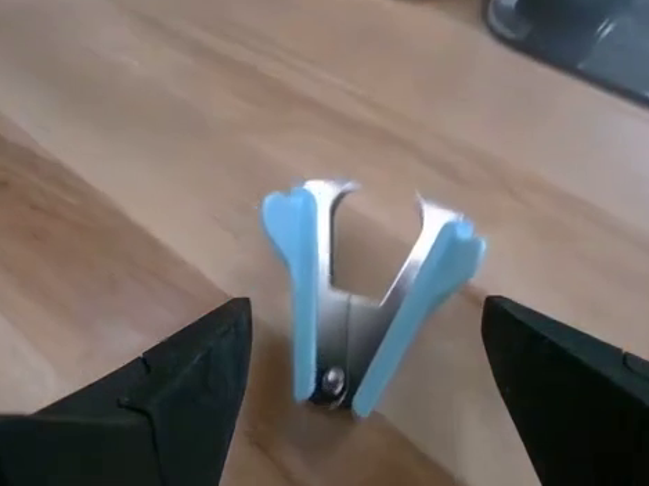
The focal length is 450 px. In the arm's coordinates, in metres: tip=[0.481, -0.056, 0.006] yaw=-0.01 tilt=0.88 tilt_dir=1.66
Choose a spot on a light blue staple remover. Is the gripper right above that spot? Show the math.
Light blue staple remover: at (353, 328)
Going straight down, the gripper lands at: (375, 314)
Gap right in the image: about -0.005 m
Gap up in the image: about -0.004 m
Image right, in the arm's axes = (cos(yaw), sin(yaw)) = (cos(-0.01), sin(-0.01)) = (1.000, -0.010)
Image up, in the arm's axes = (-sin(yaw), cos(yaw)) = (0.010, 1.000)
Move = gap right * image right + gap up * image up = -0.005 * (1.000, -0.010) + (-0.004) * (0.010, 1.000) = (-0.005, -0.004) m
New position = tip + move = (0.481, -0.056) + (-0.005, -0.004) = (0.476, -0.060) m
Distance to move = sqrt((-0.005)^2 + (-0.004)^2) = 0.006 m
Lined up (within 0.02 m)? 0.006 < 0.02, so yes
